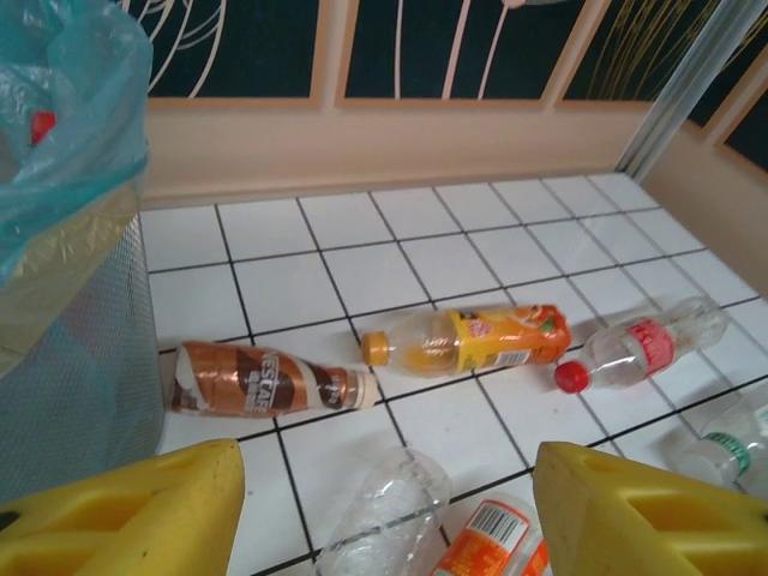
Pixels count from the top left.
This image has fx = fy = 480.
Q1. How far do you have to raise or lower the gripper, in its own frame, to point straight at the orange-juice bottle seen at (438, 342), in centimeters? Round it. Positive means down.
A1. 16

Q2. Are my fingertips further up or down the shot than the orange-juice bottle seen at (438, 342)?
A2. down

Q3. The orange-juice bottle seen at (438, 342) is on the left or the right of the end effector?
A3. right

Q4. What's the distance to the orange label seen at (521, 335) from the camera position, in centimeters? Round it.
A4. 45

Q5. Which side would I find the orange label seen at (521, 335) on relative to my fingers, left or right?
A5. right

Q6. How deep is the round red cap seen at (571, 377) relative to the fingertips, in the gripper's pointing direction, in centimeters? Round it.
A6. 30

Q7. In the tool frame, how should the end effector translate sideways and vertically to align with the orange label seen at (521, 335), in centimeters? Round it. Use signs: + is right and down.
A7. 13, 16

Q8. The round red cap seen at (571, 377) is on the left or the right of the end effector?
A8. right

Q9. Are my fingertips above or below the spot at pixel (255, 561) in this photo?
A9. above

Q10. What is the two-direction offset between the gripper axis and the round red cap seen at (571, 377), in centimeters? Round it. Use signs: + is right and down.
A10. 18, 20

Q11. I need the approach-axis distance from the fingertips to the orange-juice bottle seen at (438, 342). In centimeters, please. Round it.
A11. 29

